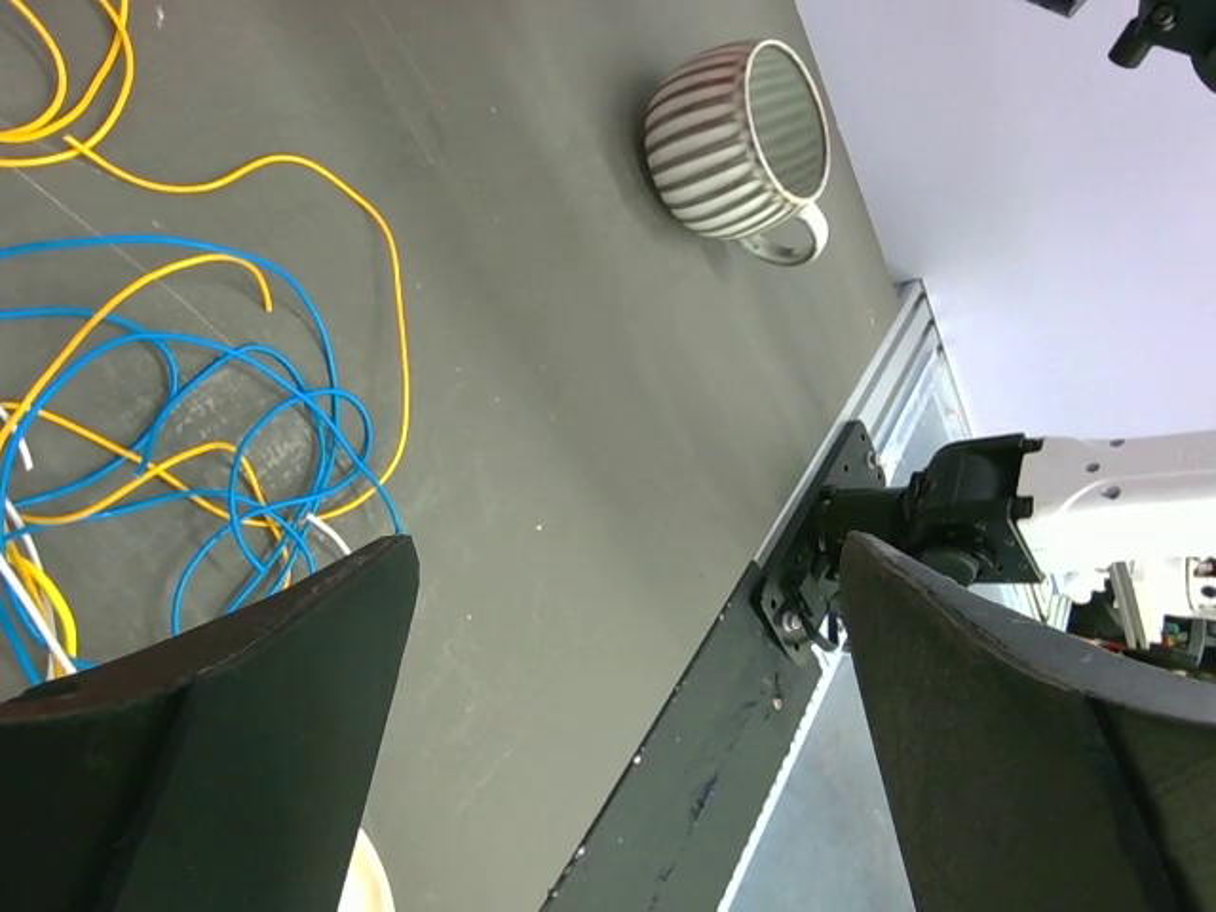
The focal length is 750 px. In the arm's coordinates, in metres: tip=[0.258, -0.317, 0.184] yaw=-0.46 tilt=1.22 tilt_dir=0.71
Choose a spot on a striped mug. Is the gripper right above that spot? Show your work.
Striped mug: at (736, 122)
Spot straight below the gripper: (287, 566)
Offset right in the image ≈ 0.174 m
Offset up in the image ≈ 0.221 m
Image right, in the arm's axes = (cos(yaw), sin(yaw)) = (cos(-0.46), sin(-0.46)) = (0.896, -0.444)
Image up, in the arm's axes = (-sin(yaw), cos(yaw)) = (0.444, 0.896)
Move = offset right × image right + offset up × image up = 0.174 × (0.896, -0.444) + 0.221 × (0.444, 0.896) = (0.254, 0.121) m
Goal = tip + move = (0.258, -0.317) + (0.254, 0.121) = (0.512, -0.196) m
Distance to move = √(0.254² + 0.121²) = 0.281 m
Lined up (within 0.02 m)? 0.281 ≥ 0.02, so no
